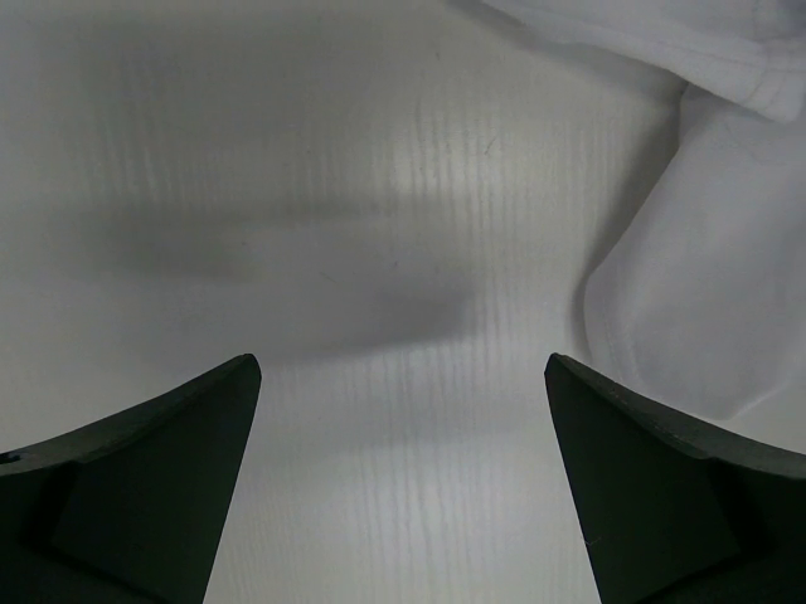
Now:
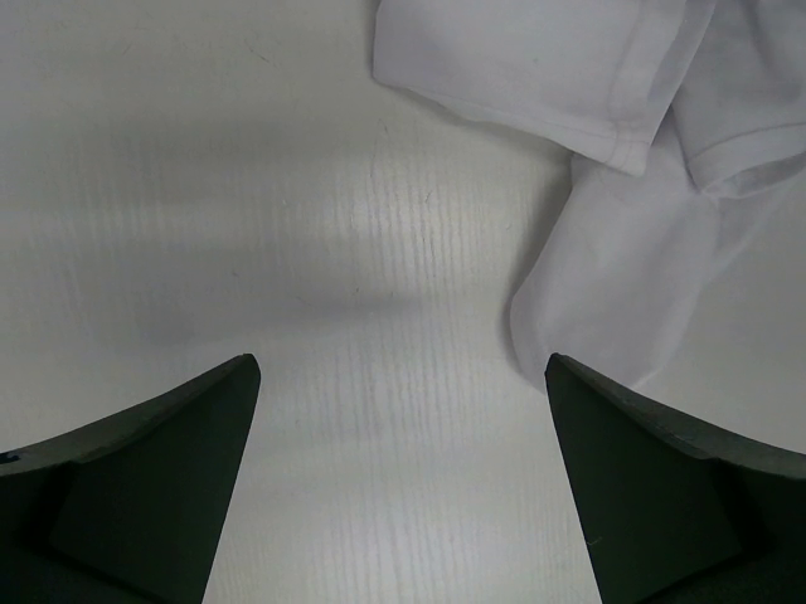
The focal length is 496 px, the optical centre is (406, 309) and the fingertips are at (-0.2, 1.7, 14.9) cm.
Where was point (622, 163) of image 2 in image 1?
[767, 103]
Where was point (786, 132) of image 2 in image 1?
out of view
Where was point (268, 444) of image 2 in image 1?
[288, 443]
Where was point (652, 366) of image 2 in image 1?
[771, 384]
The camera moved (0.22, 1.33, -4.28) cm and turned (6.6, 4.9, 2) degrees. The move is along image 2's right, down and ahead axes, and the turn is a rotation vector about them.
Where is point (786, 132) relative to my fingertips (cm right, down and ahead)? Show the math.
Same point in image 1: out of view, so can't triangulate
Estimated depth ≈ 22.2 cm
Right of the camera ≈ 17.3 cm
Down from the camera ≈ -8.1 cm
Offset = (right, down, depth) - fingertips = (17.3, -8.1, 22.2) - (-0.2, 1.7, 14.9) = (17.5, -9.8, 7.3) cm
Is that point where the fingertips would close? no
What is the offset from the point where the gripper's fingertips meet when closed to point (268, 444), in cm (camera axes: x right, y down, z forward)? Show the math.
Same point in image 1: (288, 443)
Lens distortion: small
Without the rotation = (288, 443) rotated by (-6.6, -4.9, -2) degrees = (242, 516)
Parallax in y = 516 - 444 = 72 px
Pixels from centre = 516 - 309 = 207 px
Depth = (focal length · move down - pixels from centre · move ahead) / parallax = (496 · 1.33 - 207 · (-4.28)) / 72 = (659.68 - (-885.96)) / 72 = 1545.64 / 72 = 21.5 cm
Right of the camera = (x - centre x) · depth / focal length = (268 - 406) · 21.5 / 496 = -6.0 cm
Down from the camera = (y - centre y) · depth / focal length = (444 - 309) · 21.5 / 496 = 5.9 cm
Offset = (right, down, depth) - fingertips = (-6.0, 5.9, 21.5) - (-0.2, 1.7, 14.9) = (-5.8, 4.2, 6.6) cm
Is that point where the fingertips would close? no
